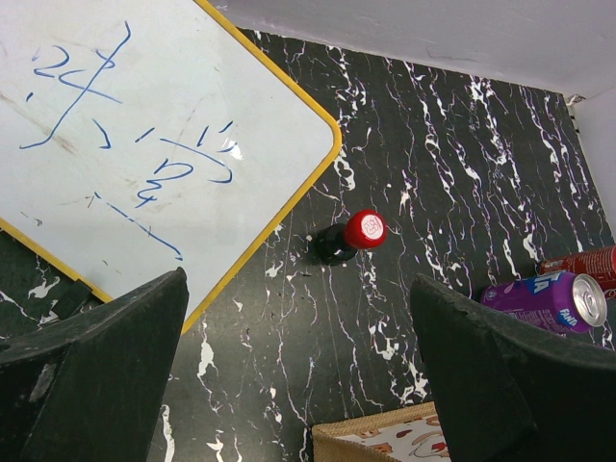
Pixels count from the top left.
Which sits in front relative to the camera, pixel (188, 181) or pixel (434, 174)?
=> Pixel (188, 181)
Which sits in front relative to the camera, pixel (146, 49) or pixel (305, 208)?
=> Pixel (146, 49)
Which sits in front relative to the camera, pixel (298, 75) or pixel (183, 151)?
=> Pixel (183, 151)
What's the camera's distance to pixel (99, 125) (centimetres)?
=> Roughly 25.7 cm
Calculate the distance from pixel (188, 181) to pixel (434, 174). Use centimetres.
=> Roughly 35.0 cm
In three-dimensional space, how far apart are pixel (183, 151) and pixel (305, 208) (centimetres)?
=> Roughly 16.6 cm
